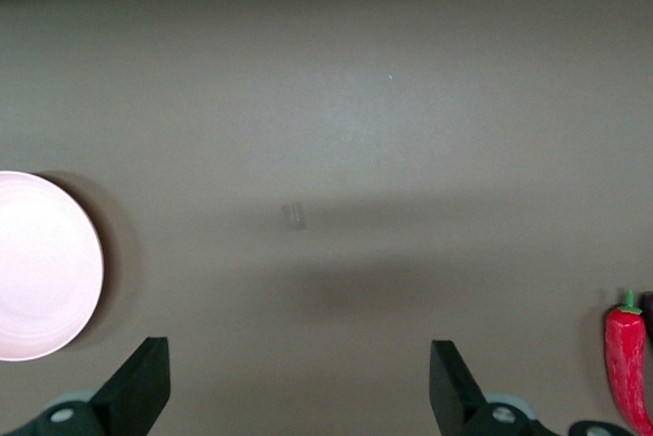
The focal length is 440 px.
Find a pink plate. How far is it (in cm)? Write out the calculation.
Location: (30, 244)
Endpoints: (31, 175), (31, 358)
Size in the image = 358 - 175 = 183 px
Actual size ≈ 19.3 cm
Distance from the camera = focal length · actual size / size in the image = 440 · 19.3 / 183 = 46.4 cm
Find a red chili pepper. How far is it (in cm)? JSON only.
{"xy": [624, 325], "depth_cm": 42.1}
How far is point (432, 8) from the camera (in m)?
0.442
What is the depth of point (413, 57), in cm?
44.5
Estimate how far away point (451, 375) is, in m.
0.124
